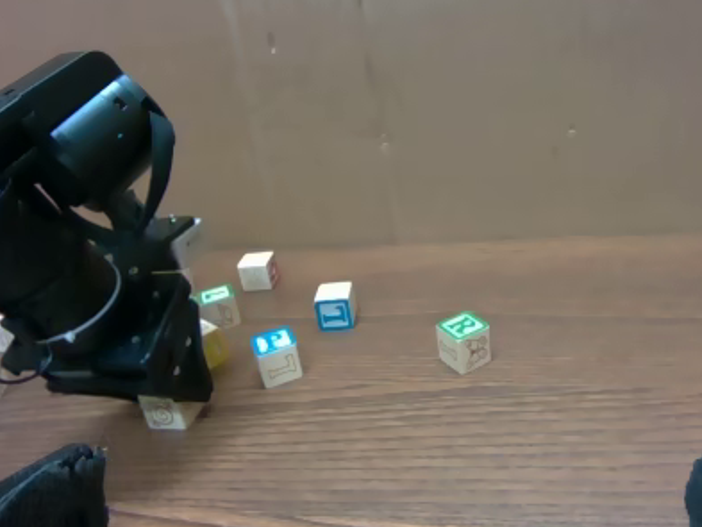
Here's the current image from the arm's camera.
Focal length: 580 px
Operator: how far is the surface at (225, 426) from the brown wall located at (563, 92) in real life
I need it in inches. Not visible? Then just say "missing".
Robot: 16.4 in
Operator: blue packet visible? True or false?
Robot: False
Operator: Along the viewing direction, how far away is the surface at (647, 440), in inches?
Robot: 12.8 in
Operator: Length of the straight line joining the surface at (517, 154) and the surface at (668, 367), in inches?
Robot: 10.6 in
